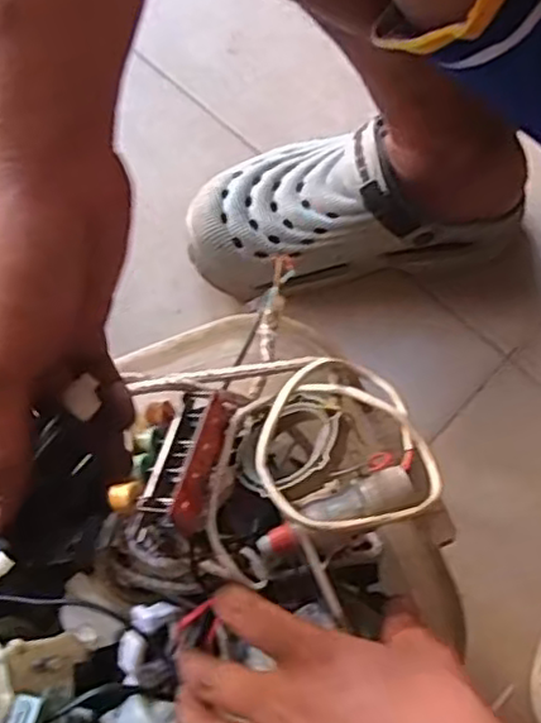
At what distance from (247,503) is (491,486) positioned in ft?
0.919

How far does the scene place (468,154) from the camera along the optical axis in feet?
1.852

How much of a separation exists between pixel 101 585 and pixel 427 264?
39.7 centimetres

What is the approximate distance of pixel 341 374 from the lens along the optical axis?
0.403 meters

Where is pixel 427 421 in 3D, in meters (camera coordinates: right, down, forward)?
(0.127, 0.053, 0.617)

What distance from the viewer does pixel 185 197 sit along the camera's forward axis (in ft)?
2.181

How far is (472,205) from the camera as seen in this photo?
1.960ft

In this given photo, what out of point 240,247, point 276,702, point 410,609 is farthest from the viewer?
point 240,247

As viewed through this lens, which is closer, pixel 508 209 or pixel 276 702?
pixel 276 702

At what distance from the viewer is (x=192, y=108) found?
686 millimetres

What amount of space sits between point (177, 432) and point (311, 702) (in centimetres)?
15.1

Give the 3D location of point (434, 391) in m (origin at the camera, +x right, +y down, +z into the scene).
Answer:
(0.133, 0.029, 0.625)

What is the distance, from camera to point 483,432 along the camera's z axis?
2.037 feet

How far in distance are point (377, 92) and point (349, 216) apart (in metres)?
0.092

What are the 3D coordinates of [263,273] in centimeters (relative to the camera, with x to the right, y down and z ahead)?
(-0.9, -6.8, 60.6)

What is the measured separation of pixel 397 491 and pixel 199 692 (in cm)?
14.0

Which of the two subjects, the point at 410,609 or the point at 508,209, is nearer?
the point at 410,609

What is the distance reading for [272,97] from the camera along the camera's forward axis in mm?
714

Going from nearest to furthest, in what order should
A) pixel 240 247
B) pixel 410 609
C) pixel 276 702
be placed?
pixel 276 702 < pixel 410 609 < pixel 240 247

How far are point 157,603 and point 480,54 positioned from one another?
32.8 cm

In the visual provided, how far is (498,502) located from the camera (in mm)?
603

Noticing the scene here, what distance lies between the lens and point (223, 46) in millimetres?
725
